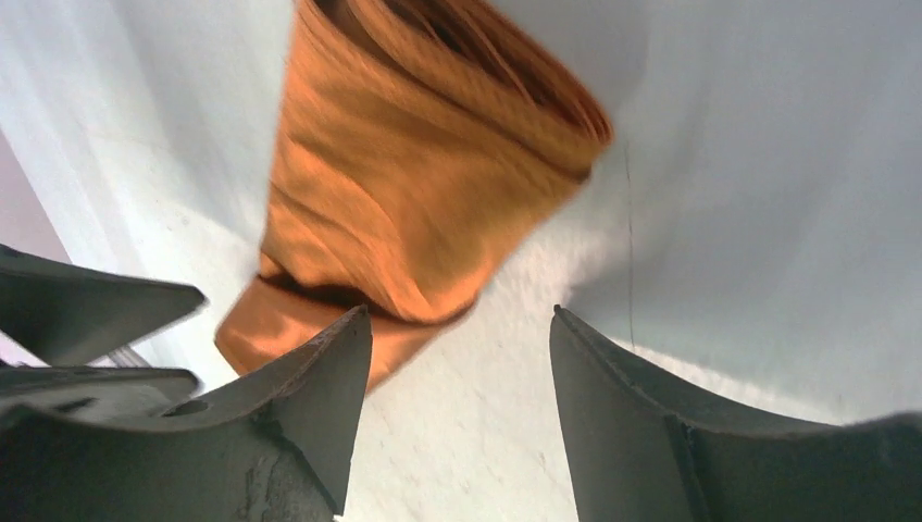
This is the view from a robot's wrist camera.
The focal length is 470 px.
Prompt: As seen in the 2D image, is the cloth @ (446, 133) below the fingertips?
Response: No.

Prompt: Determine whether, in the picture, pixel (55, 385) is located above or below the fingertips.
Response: Pixel (55, 385) appears below the fingertips in the picture.

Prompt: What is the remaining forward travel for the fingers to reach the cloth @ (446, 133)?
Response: The approach depth from the fingertips to the cloth @ (446, 133) is about 2.8 cm.

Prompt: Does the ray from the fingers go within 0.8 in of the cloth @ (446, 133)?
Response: no

